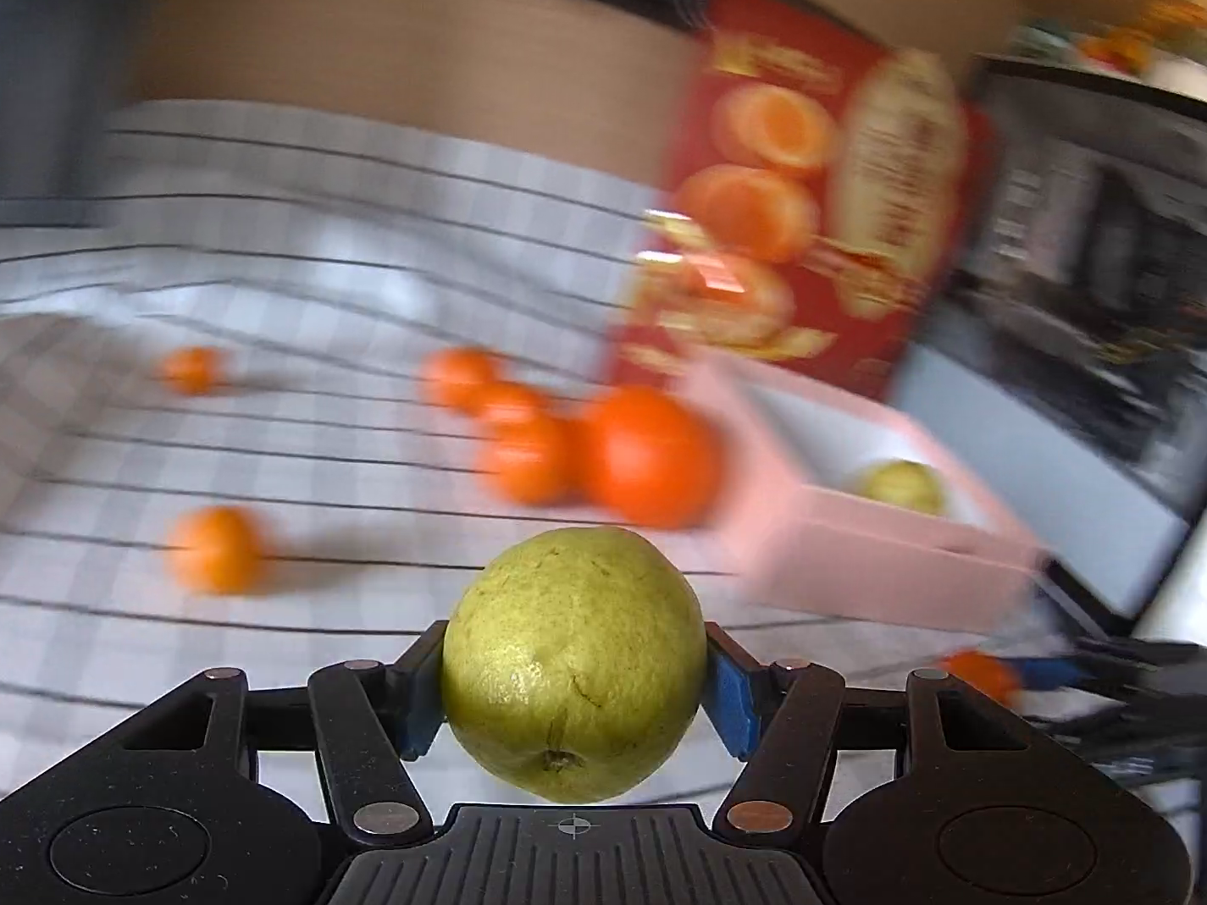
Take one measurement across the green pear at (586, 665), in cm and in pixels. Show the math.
Real size: about 5.0 cm
Edge pixels: (460, 602), (691, 718)
Size in the image = sqrt((691 - 460)^2 + (718 - 602)^2) = 258 px
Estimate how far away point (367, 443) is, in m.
0.331
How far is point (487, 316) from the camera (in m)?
0.445
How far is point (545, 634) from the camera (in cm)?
10.9
